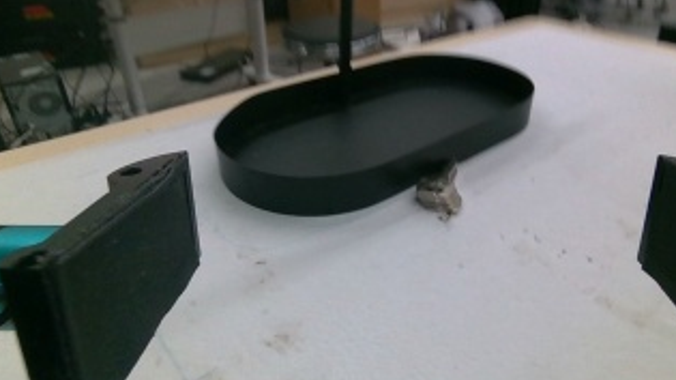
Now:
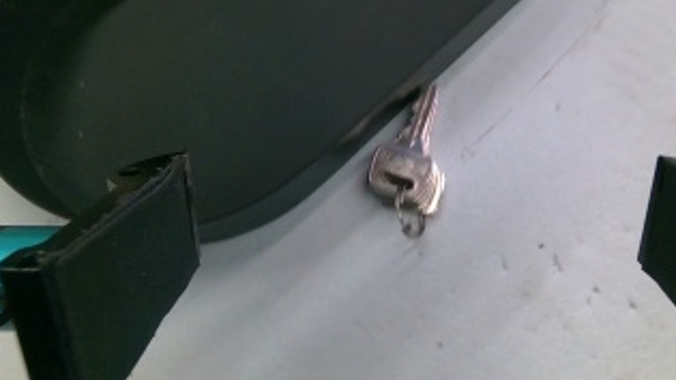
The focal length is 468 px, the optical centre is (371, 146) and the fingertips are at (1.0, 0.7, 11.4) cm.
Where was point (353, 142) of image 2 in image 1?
[402, 175]
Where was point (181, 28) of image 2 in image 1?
[310, 140]
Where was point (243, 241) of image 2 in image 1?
[336, 217]
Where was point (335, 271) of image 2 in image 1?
[395, 232]
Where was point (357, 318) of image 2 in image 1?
[408, 252]
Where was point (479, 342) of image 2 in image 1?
[487, 267]
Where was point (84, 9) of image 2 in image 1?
[260, 131]
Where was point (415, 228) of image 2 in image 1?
[444, 218]
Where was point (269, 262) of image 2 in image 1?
[354, 226]
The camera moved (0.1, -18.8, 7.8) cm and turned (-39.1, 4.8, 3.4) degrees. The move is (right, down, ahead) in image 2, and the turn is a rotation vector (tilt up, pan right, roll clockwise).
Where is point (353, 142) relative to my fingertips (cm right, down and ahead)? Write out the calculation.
Same point in image 1: (402, 175)
Lens distortion: small
With the camera's turn undone = (402, 175) rotated by (39.1, -4.8, -3.4) degrees = (354, -189)
Parallax in y = -189 - 142 = -331 px
Pixels from centre = -189 - 146 = -335 px
Depth = (focal length * move down - pixels from centre * move ahead) / parallax = (468 * (-18.8) - (-335) * 7.8) / (-331) = (-8798.4 - (-2613)) / (-331) = -6185.4 / (-331) = 18.7 cm
Right of the camera = (x - centre x) * depth / focal length = (353 - 371) * 18.7 / 468 = -0.7 cm
Down from the camera = (y - centre y) * depth / focal length = (142 - 146) * 18.7 / 468 = -0.2 cm
Offset = (right, down, depth) - fingertips = (-0.7, -0.2, 18.7) - (1.0, 0.7, 11.4) = (-1.7, -0.9, 7.3) cm
Is that point where the fingertips would close? no
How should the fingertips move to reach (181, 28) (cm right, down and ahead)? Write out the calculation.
Same point in image 1: (310, 140)
Lens distortion: small
With the camera's turn undone = (310, 140) rotated by (39.1, -4.8, -3.4) degrees = (231, -241)
Parallax in y = -241 - 28 = -269 px
Pixels from centre = -241 - 146 = -387 px
Depth = (focal length * move down - pixels from centre * move ahead) / parallax = (468 * (-18.8) - (-387) * 7.8) / (-269) = (-8798.4 - (-3018.6)) / (-269) = -5779.8 / (-269) = 21.5 cm
Right of the camera = (x - centre x) * depth / focal length = (181 - 371) * 21.5 / 468 = -8.7 cm
Down from the camera = (y - centre y) * depth / focal length = (28 - 146) * 21.5 / 468 = -5.4 cm
Offset = (right, down, depth) - fingertips = (-8.7, -5.4, 21.5) - (1.0, 0.7, 11.4) = (-9.7, -6.1, 10.1) cm
Is that point where the fingertips would close? no
